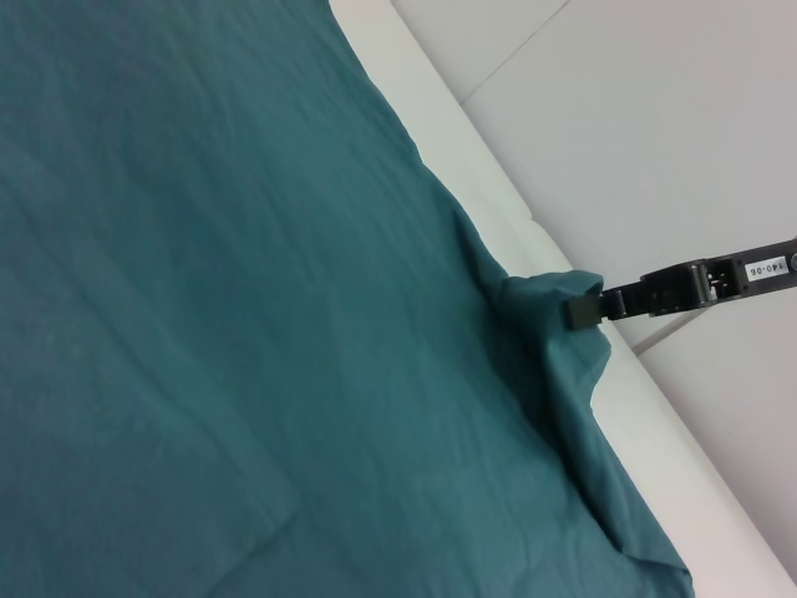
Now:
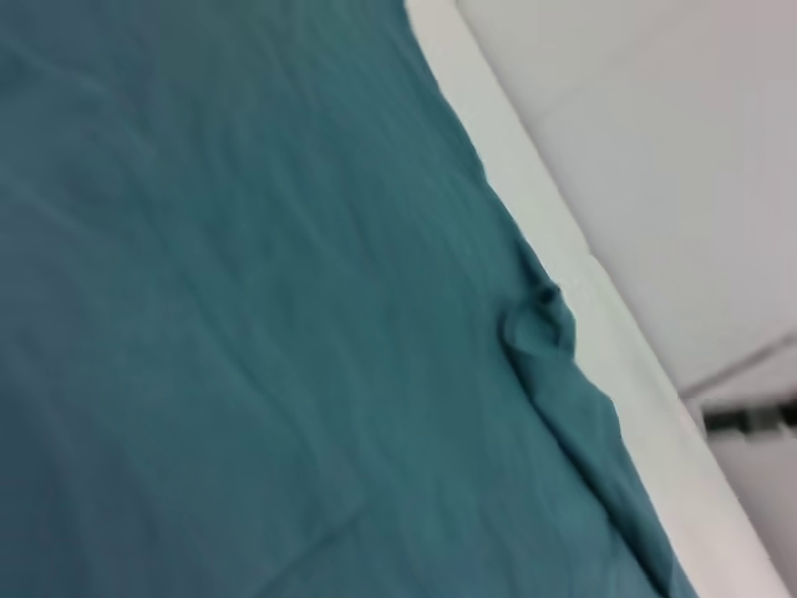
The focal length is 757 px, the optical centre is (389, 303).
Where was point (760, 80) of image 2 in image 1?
[682, 31]
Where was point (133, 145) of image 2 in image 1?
[25, 164]
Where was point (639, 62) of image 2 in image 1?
[564, 25]
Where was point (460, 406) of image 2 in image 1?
[401, 390]
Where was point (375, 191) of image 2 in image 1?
[299, 183]
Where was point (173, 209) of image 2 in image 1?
[74, 226]
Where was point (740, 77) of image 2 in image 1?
[663, 30]
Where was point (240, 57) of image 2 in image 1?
[142, 61]
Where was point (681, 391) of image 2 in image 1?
[634, 348]
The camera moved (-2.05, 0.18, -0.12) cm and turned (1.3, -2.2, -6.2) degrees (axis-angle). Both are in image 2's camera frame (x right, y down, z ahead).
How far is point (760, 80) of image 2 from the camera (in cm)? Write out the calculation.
Match in image 1: (682, 31)
Lens distortion: small
With the camera's turn undone = (682, 31) rotated by (-1.3, 2.2, 6.2) degrees = (741, 81)
Disparity in x = 741 - 760 = -19 px
Pixels from centre = 741 - 389 = 352 px
Depth = (focal length · move right - pixels from centre · move ahead) / disparity = (757 · (-2.05) - 352 · (-0.12)) / (-19) = (-1551.85 - (-42.24)) / (-19) = -1509.61 / (-19) = 79.5 cm
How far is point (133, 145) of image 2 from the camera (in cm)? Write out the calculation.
Match in image 1: (25, 164)
Lens distortion: small
With the camera's turn undone = (25, 164) rotated by (-1.3, 2.2, 6.2) degrees = (77, 148)
Disparity in x = 77 - 133 = -56 px
Pixels from centre = 77 - 389 = -312 px
Depth = (focal length · move right - pixels from centre · move ahead) / disparity = (757 · (-2.05) - (-312) · (-0.12)) / (-56) = (-1551.85 - 37.44) / (-56) = -1589.29 / (-56) = 28.4 cm
